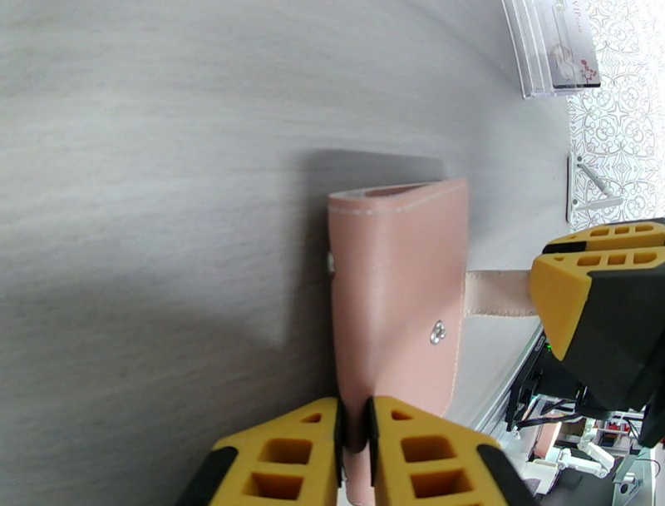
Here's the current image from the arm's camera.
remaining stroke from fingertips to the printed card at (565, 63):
21 centimetres
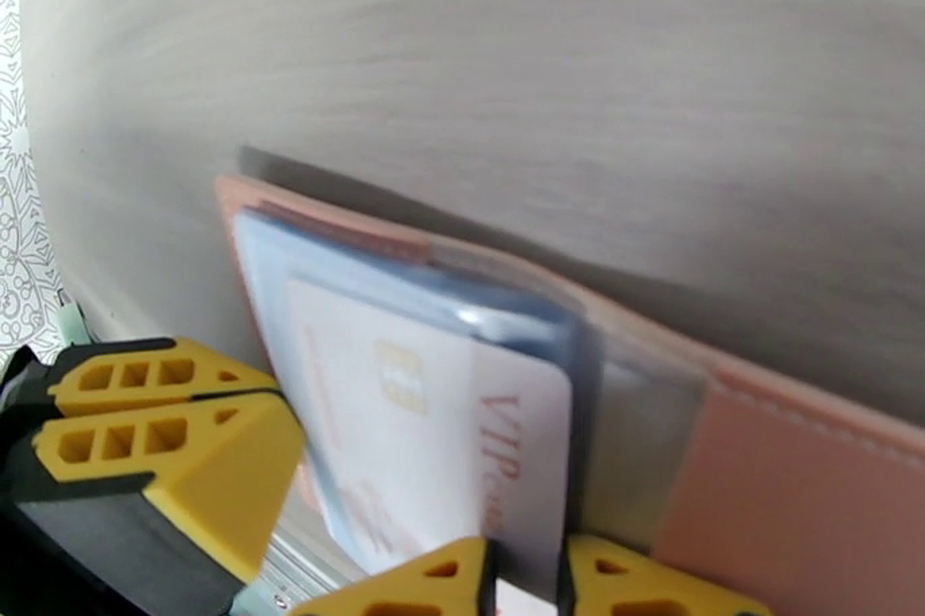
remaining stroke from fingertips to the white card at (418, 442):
1 centimetre
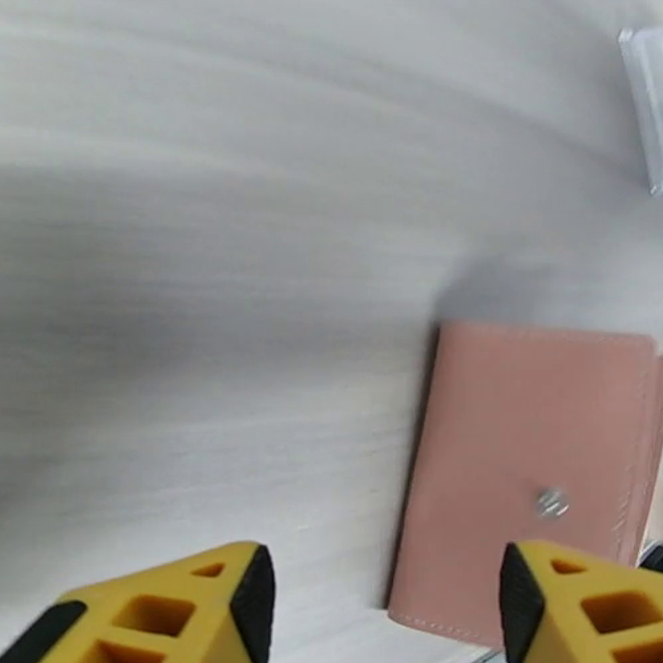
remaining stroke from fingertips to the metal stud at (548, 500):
5 centimetres
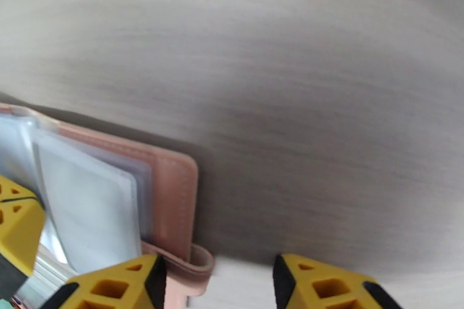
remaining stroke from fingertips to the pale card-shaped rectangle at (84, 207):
1 centimetre
